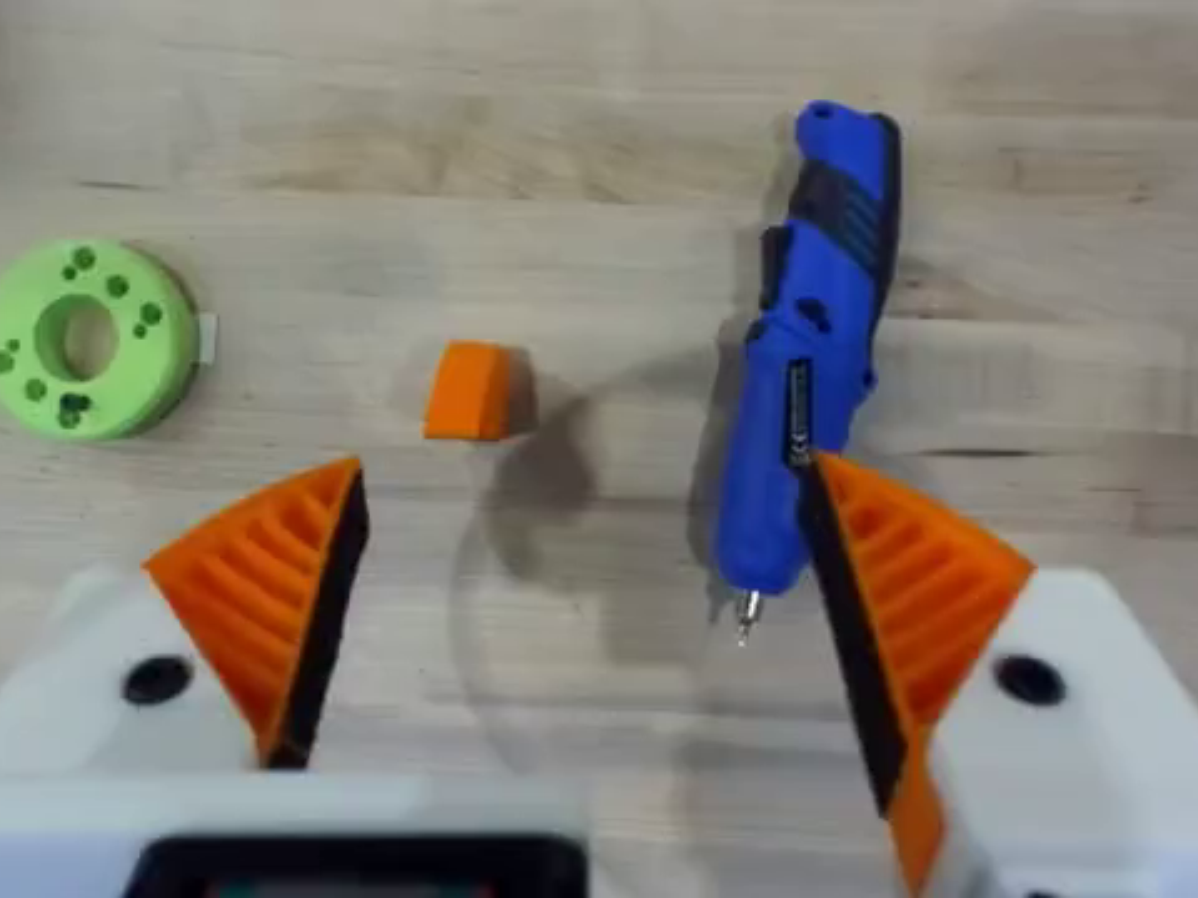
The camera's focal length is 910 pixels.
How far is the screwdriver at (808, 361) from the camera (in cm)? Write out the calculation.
Real size ≈ 20.0 cm
Edges: (766, 595), (854, 112)
Size in the image = √((854 − 766)² + (595 − 112)²) = 491 px
Depth = focal length × real size / size in the image = 910 × 20.0 / 491 = 37.1 cm
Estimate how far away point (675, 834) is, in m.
0.406
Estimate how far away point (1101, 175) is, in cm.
40.3
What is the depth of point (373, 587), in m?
0.412
